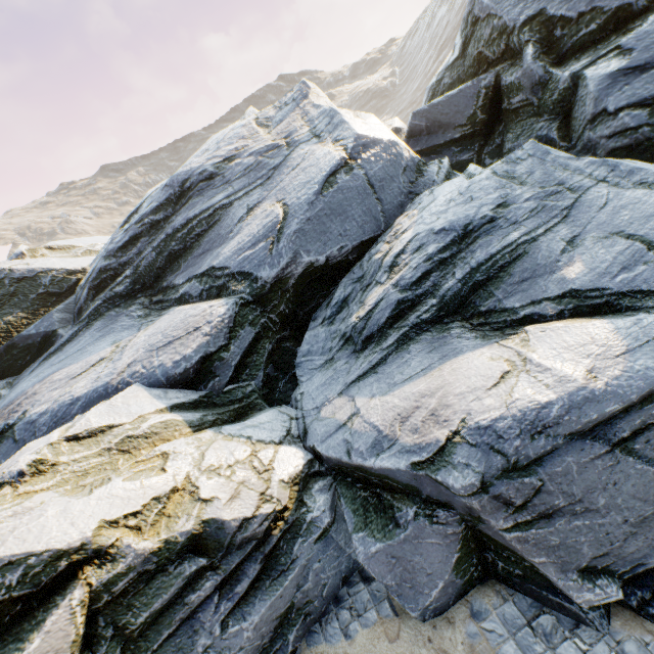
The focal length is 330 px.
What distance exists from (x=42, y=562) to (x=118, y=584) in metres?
0.79

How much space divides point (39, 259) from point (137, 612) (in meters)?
16.6

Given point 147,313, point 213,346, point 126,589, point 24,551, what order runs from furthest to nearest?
point 147,313, point 213,346, point 126,589, point 24,551

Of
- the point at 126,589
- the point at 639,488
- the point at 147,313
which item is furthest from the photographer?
the point at 147,313

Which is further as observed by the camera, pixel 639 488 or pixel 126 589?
pixel 126 589

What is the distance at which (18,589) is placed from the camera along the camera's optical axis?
3307 mm

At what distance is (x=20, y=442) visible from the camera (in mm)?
6949

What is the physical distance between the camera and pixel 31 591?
3.38 m

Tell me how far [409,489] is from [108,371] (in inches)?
251

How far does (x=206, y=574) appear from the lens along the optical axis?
13.1 feet

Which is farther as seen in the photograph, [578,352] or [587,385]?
[578,352]

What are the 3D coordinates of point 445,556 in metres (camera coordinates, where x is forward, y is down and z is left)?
(3.67, 2.57, -1.32)

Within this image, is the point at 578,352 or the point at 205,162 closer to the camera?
the point at 578,352

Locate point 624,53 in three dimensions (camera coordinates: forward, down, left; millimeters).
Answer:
(6367, -5323, -5800)

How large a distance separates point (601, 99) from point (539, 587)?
8.40 metres

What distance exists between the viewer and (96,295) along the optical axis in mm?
11477

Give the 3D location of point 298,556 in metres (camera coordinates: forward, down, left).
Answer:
(4.41, 3.09, 0.38)

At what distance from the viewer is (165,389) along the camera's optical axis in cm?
596

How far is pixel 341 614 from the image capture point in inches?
172

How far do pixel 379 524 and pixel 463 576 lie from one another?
110cm

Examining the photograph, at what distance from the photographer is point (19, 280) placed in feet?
44.1

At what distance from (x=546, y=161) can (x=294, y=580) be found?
25.2 ft

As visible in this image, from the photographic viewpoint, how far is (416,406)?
412cm
